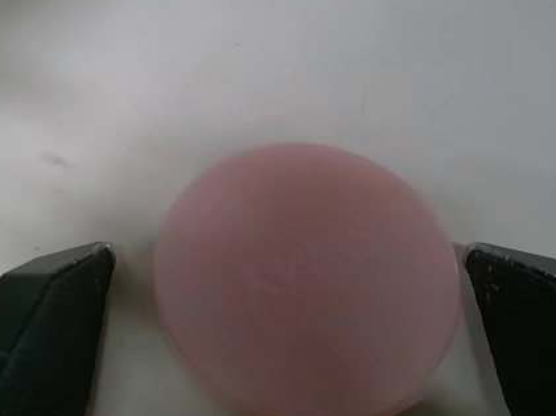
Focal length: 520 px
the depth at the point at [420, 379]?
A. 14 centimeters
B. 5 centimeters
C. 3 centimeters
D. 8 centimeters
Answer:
D
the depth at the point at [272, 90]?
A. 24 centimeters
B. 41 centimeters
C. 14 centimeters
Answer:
C
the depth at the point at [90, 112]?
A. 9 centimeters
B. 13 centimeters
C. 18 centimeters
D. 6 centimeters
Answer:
B
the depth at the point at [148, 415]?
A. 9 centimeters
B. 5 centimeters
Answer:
A
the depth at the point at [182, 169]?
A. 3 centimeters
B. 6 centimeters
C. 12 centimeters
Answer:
C
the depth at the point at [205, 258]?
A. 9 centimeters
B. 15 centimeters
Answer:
A
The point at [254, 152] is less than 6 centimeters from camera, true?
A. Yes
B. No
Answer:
B
